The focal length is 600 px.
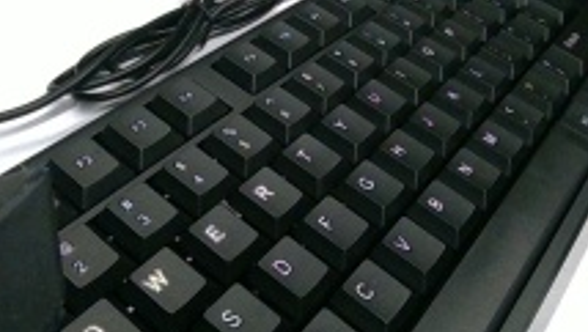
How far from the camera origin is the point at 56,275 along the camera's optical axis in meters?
0.094

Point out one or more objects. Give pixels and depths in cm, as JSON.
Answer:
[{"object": "keyboard", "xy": [372, 163], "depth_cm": 18.2}]

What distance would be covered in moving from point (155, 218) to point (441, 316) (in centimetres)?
7.5

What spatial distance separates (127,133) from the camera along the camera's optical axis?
167 millimetres

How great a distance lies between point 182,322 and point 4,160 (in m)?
0.086

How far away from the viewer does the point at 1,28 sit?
8.83 inches

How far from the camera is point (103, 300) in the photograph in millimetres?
134

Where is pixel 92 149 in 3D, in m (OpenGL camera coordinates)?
(-0.055, 0.005, -0.162)

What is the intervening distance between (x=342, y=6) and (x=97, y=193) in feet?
0.403

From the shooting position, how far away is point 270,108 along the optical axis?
0.184 m

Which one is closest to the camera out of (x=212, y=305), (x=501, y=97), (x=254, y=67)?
(x=212, y=305)

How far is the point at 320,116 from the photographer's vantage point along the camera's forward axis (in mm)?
193

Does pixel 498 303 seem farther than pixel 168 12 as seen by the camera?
No

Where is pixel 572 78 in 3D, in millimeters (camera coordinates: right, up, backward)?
(107, 34, -228)

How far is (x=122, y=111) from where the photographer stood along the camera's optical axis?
177 millimetres

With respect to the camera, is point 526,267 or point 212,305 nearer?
point 212,305

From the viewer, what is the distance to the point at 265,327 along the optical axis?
0.137 m

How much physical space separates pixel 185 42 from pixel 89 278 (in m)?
0.109
